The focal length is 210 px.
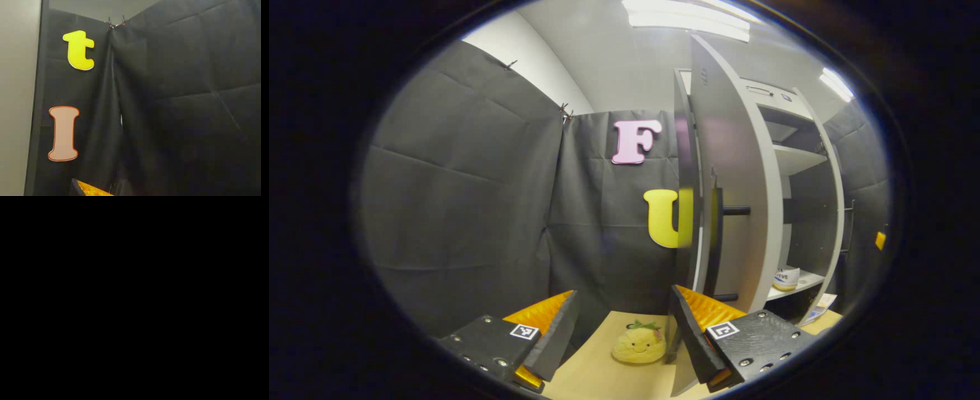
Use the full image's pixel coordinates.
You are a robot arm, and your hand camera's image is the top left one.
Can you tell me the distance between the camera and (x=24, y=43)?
347 millimetres

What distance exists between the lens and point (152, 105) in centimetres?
91.2

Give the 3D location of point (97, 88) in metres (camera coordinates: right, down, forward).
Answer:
(-0.179, -0.057, 1.086)

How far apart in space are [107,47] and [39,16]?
32.15 inches

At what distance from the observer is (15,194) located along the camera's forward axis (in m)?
0.300

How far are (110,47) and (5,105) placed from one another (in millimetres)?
972

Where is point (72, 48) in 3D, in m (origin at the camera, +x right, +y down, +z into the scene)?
(-0.299, -0.302, 1.045)

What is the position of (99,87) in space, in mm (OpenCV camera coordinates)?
(-166, -62, 1097)

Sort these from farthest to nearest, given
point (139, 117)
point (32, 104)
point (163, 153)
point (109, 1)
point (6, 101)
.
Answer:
1. point (109, 1)
2. point (139, 117)
3. point (163, 153)
4. point (32, 104)
5. point (6, 101)

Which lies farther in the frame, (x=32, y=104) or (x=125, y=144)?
(x=125, y=144)

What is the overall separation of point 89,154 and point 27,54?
0.758 m

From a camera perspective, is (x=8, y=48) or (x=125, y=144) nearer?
(x=8, y=48)

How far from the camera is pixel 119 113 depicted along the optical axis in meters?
1.091

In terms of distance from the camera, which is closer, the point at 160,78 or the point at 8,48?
the point at 8,48

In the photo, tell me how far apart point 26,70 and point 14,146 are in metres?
0.167

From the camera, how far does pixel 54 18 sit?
3.381ft

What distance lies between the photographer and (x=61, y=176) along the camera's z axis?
87.3 centimetres

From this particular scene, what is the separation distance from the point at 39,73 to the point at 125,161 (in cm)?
77.8

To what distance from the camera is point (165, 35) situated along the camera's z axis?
3.052ft

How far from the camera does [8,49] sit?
310 millimetres

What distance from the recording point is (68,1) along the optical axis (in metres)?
1.116

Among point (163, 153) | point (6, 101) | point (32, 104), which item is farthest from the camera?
point (163, 153)

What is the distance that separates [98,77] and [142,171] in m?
0.586
